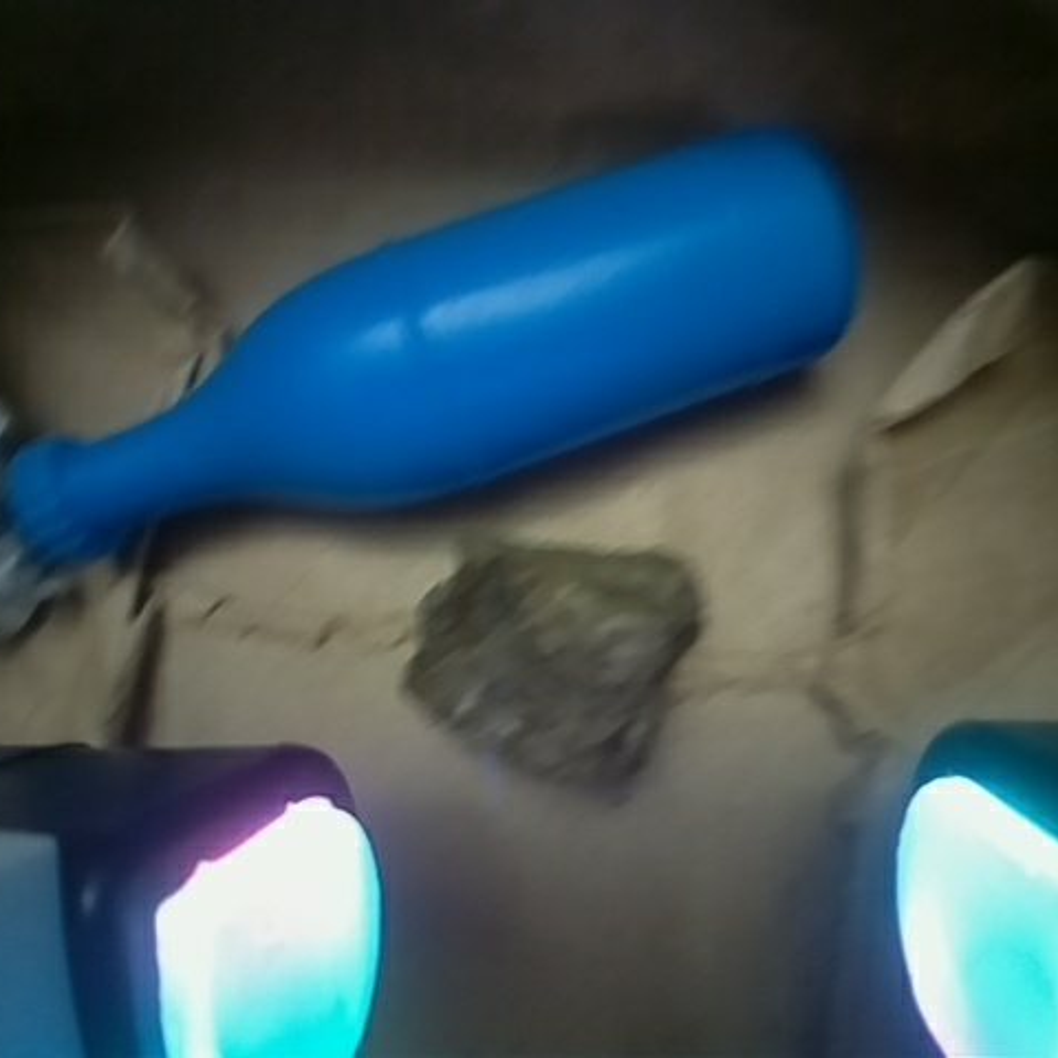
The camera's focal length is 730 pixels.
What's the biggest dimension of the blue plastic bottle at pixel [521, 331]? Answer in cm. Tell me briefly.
Somewhere around 11.9 centimeters.
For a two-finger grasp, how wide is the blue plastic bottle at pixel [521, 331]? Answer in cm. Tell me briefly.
Around 3.2 centimeters across.
